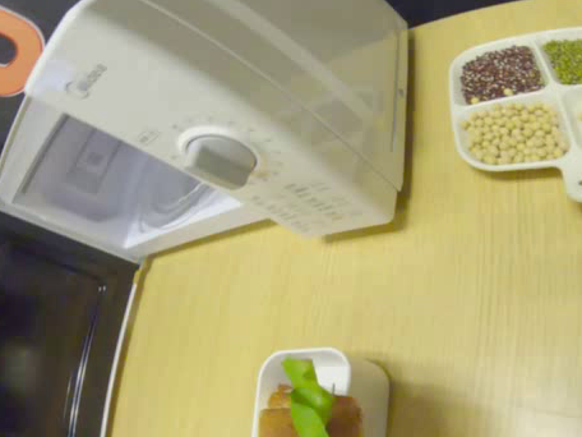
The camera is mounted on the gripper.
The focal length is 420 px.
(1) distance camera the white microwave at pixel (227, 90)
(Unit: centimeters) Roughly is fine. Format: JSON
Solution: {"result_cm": 18}
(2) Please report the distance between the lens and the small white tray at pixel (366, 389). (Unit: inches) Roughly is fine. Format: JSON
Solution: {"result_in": 7}
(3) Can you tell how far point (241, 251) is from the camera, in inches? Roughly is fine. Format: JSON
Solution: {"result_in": 15}
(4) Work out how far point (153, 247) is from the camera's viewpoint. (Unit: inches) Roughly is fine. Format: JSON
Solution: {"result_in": 19}
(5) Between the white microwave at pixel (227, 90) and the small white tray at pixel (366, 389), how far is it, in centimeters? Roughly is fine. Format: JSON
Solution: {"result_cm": 18}
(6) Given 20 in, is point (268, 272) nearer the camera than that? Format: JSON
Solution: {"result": true}
